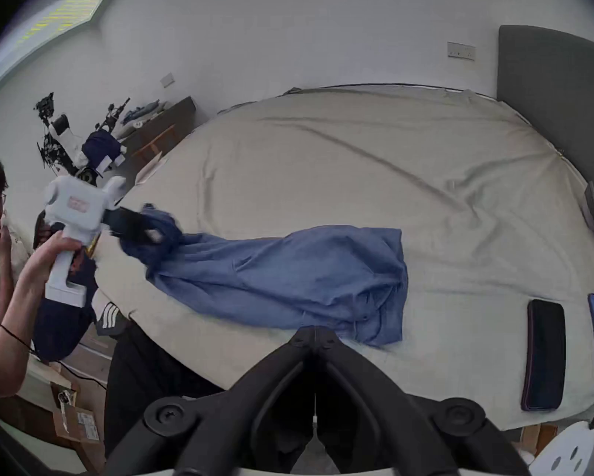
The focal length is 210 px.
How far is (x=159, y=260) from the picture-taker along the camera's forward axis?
0.334 m

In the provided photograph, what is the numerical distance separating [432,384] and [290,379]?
205mm

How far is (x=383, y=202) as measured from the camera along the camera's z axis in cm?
35.5

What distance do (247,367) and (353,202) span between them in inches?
12.58

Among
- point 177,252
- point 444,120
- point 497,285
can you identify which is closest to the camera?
point 497,285

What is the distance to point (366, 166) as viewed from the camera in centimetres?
44.1

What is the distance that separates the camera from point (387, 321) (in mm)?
212

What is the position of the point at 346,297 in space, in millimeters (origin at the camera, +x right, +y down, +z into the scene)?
(55, 66, 223)

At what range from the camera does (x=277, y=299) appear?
264 mm

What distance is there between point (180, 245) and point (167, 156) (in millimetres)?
1024

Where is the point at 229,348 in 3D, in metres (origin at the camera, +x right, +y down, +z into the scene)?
(-0.094, 0.149, 0.254)

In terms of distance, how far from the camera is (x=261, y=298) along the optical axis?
10.83 inches

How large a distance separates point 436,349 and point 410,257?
0.440ft

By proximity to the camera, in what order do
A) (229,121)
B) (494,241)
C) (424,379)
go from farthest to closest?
(229,121)
(494,241)
(424,379)

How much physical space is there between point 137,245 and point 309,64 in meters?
1.379

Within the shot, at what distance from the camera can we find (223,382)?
8.78 inches

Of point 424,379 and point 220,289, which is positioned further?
point 220,289

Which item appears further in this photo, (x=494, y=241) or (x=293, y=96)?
(x=293, y=96)

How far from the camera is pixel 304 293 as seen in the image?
0.237m

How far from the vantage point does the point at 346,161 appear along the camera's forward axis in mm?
471

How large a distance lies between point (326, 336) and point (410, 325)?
18.0 cm

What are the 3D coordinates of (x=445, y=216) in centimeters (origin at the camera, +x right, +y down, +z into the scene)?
(24.9, -3.7, 29.5)
